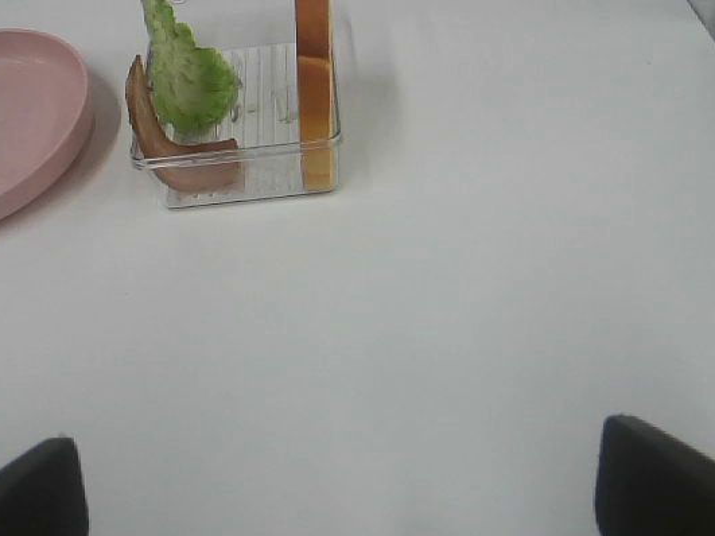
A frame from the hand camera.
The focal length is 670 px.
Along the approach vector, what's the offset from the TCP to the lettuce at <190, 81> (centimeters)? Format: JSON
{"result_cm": 40.5}
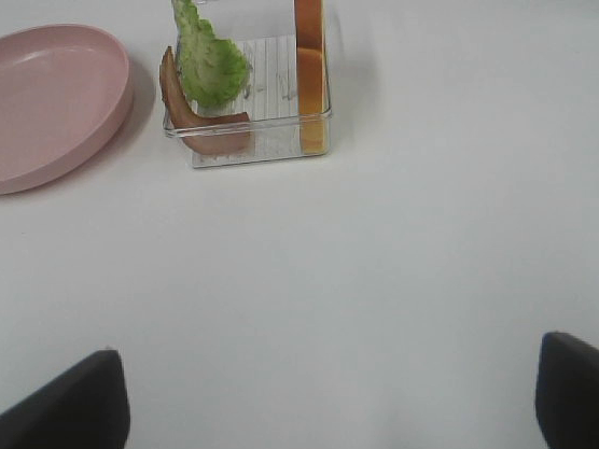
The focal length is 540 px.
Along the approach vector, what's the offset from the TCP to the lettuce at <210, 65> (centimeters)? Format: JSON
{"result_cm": 40.8}
